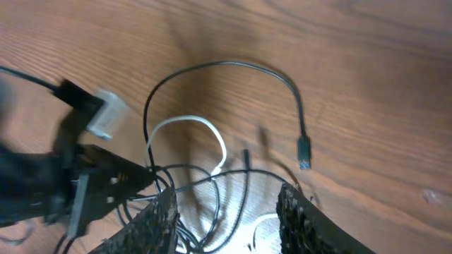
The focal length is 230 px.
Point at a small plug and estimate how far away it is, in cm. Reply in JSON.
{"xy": [304, 147], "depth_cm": 29.3}
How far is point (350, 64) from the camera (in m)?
0.289
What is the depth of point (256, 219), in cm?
30.8
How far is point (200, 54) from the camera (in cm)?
36.5
